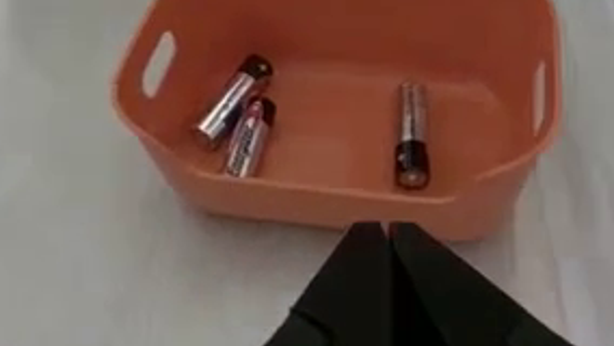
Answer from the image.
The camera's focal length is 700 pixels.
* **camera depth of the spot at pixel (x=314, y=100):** 12.1 inches
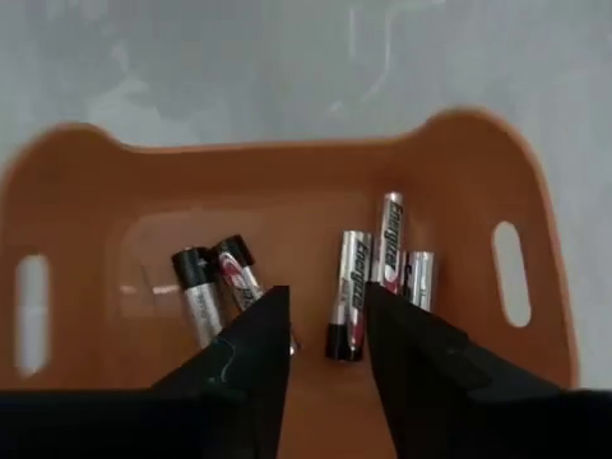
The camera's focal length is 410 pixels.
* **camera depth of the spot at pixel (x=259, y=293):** 6.4 inches
